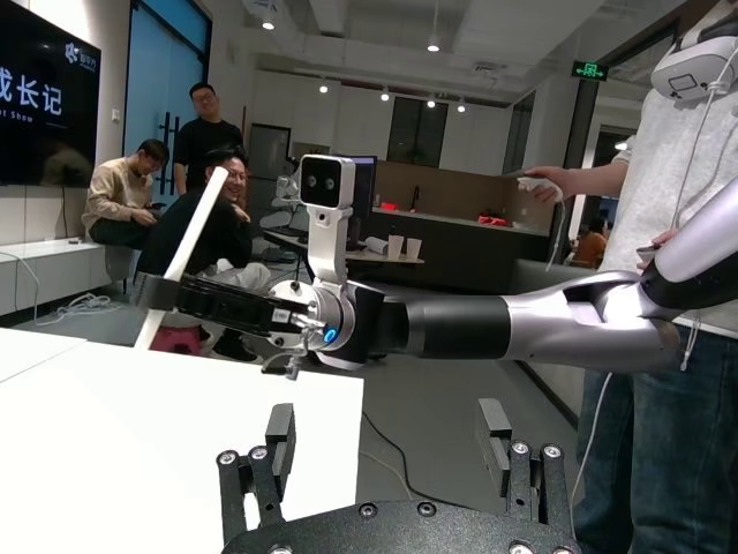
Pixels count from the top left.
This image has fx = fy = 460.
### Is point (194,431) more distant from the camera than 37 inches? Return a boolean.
False

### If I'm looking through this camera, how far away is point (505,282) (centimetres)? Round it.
471 centimetres or so.

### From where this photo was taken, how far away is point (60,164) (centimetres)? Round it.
Maybe 286 centimetres.

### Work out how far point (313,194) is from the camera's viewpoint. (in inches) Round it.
Close to 15 inches.

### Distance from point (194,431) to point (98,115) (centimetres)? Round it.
Just about 346 centimetres.

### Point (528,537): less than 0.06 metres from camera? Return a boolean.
False

